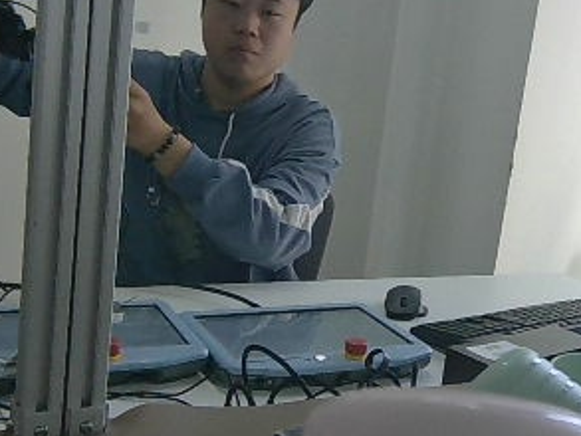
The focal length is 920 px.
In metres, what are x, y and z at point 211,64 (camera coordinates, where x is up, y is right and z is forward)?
(0.260, -0.133, 1.586)

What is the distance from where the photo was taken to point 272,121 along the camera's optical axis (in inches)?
63.81

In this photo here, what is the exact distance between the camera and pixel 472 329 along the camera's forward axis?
53.39 inches

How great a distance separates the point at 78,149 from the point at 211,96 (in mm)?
972

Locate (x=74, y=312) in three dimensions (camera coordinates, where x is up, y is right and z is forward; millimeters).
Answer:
(-70, -158, 694)

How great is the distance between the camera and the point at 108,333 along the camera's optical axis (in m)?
0.711

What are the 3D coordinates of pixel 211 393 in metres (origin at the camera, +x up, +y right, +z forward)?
(-0.207, -0.093, 1.094)

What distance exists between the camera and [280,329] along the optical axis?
1267 mm

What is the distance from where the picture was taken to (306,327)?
4.221ft

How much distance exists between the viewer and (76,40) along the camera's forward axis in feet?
2.132

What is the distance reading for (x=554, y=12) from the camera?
238.1cm

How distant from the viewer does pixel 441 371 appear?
3.922 ft

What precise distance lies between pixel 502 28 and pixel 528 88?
0.178 m

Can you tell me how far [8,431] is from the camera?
71.1cm
